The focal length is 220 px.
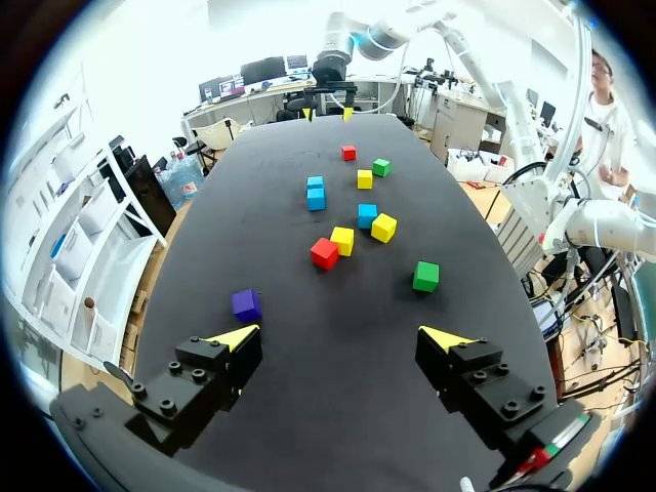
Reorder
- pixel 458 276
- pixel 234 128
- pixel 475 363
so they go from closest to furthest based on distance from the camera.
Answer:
pixel 475 363
pixel 458 276
pixel 234 128

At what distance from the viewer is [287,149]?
59.9 centimetres

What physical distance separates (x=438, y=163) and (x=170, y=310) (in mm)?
705

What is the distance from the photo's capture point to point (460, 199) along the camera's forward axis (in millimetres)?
422

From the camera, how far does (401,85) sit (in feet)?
6.94

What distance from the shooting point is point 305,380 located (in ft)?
0.72

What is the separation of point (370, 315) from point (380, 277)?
0.06 metres

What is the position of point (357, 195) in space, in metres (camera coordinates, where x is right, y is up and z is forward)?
(0.039, 0.114, 0.431)

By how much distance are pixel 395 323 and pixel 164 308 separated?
37.5 cm

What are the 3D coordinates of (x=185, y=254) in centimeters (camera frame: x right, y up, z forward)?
(-30.2, -0.8, 35.0)

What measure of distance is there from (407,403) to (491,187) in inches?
91.37

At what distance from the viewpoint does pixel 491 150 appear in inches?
70.94

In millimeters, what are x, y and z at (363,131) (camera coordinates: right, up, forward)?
(88, 411, 662)

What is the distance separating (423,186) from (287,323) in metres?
0.40

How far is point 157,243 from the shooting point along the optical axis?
1.41 metres

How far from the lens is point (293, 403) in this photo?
20.1 cm

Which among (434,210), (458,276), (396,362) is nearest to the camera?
(396,362)

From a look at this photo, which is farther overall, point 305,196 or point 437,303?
point 305,196

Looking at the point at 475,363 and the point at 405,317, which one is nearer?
the point at 475,363

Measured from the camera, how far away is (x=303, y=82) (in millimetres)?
1963

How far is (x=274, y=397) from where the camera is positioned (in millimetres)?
206

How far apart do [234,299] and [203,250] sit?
0.17 m

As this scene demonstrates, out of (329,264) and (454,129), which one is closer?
(329,264)
